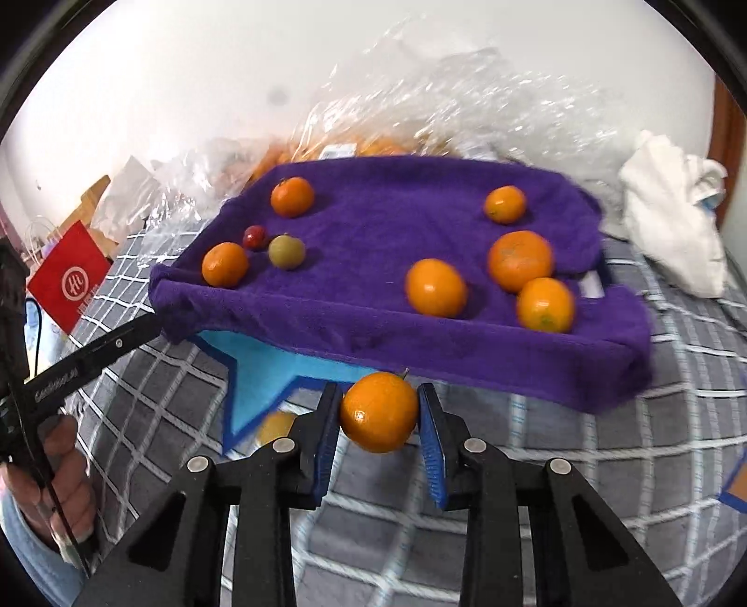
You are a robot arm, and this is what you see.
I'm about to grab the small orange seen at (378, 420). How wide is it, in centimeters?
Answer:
Approximately 2.9 cm.
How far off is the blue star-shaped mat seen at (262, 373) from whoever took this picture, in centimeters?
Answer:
Approximately 16.4 cm.
